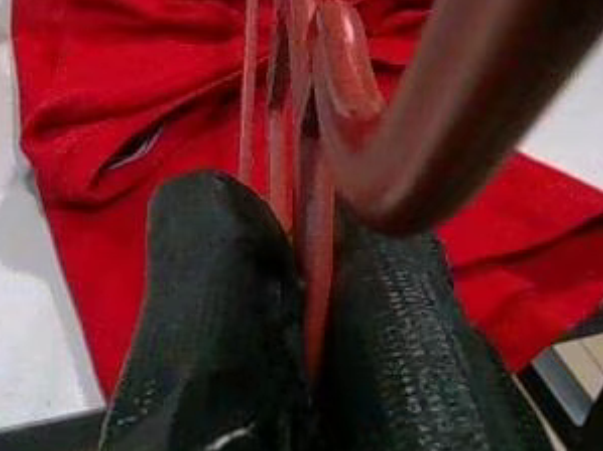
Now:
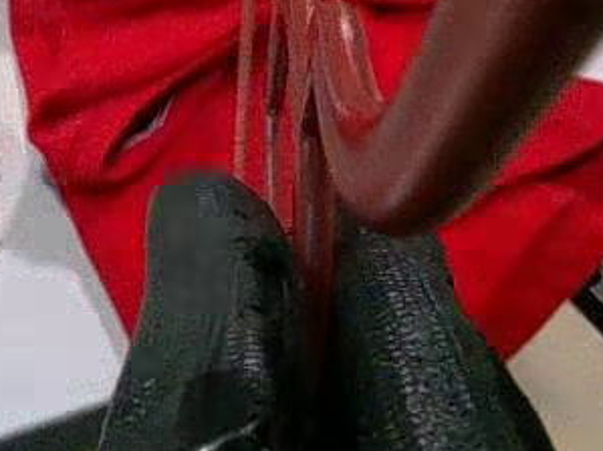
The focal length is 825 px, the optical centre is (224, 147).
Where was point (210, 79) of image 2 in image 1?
[203, 112]
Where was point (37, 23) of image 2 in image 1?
[40, 23]
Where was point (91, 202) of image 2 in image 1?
[71, 219]
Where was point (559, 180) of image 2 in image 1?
[514, 266]
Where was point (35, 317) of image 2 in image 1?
[3, 323]
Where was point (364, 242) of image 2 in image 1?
on the gripper
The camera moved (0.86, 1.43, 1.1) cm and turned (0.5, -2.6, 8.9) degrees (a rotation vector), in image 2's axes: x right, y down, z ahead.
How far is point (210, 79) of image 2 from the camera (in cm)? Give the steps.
Match in image 1: (203, 112)
Lens distortion: small
Corrected for the turn = (203, 112) rotated by (-0.5, 2.6, -8.9) degrees = (236, 120)
Parallax in y = 120 − 79 = 41 px
Pixels from centre = 120 − 147 = -27 px
Depth = (focal length × move down − pixels from centre × move ahead) ÷ parallax = (825 × 1.43 − (-27) × 1.1) ÷ 41 = (1179.75 − (-29.7)) ÷ 41 = 1209.45 ÷ 41 = 29.5 cm
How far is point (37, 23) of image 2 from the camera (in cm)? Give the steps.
Match in image 1: (40, 23)
Lens distortion: small
Corrected for the turn = (40, 23) rotated by (-0.5, 2.6, -8.9) degrees = (63, 58)
Parallax in y = 58 − 23 = 35 px
Pixels from centre = 58 − 147 = -89 px
Depth = (focal length × move down − pixels from centre × move ahead) ÷ parallax = (825 × 1.43 − (-89) × 1.1) ÷ 35 = (1179.75 − (-97.9)) ÷ 35 = 1277.65 ÷ 35 = 36.5 cm
